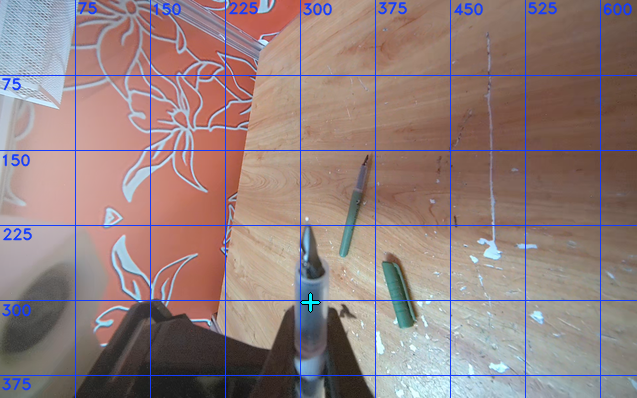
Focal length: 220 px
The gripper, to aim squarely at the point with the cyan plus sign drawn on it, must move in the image up.
